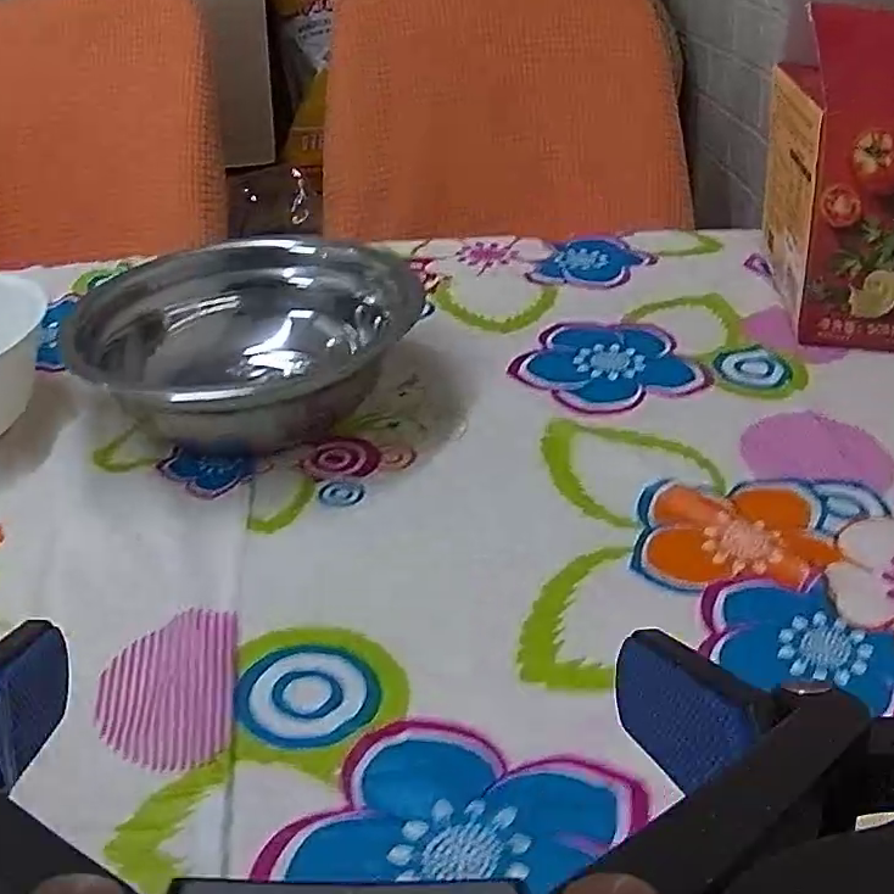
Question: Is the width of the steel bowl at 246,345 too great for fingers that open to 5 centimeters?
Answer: yes

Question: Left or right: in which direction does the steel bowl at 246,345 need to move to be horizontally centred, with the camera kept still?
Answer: right

